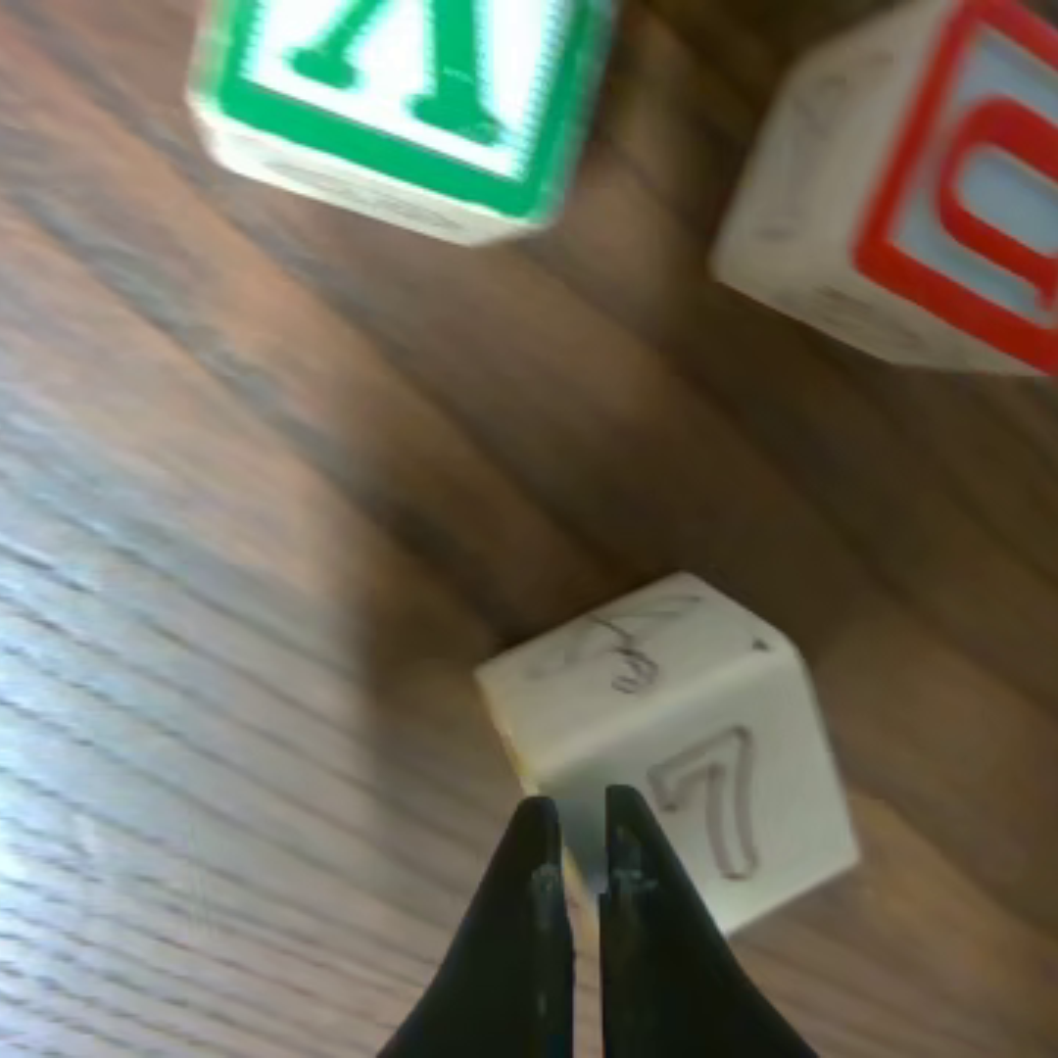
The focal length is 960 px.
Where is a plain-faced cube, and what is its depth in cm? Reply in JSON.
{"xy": [659, 703], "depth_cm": 9.7}
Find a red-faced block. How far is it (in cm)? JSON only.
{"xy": [959, 151], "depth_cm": 9.2}
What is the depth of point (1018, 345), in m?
0.099
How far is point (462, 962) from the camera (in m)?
0.065
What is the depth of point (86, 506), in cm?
10.5
